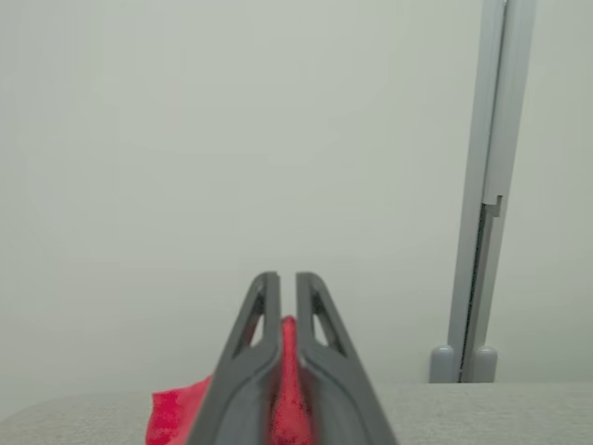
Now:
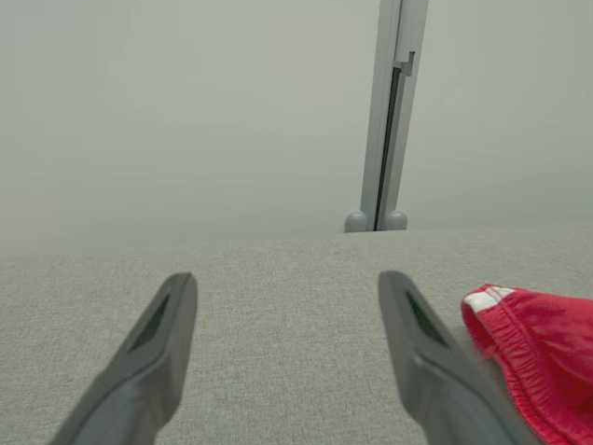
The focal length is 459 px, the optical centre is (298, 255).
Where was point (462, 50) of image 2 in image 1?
[550, 193]
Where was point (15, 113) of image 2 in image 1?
[130, 245]
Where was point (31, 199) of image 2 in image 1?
[133, 320]
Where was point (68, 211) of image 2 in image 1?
[165, 333]
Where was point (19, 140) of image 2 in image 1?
[130, 268]
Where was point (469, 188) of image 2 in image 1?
[562, 325]
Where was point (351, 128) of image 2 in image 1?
[438, 264]
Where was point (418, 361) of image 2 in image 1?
on the gripper
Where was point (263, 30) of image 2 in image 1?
[356, 177]
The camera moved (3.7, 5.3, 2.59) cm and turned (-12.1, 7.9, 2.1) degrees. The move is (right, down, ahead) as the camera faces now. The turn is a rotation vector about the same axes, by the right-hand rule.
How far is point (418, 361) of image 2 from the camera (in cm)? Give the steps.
In image 1: it moves with the camera, so can't triangulate
Estimated depth ≈ 7.8 cm
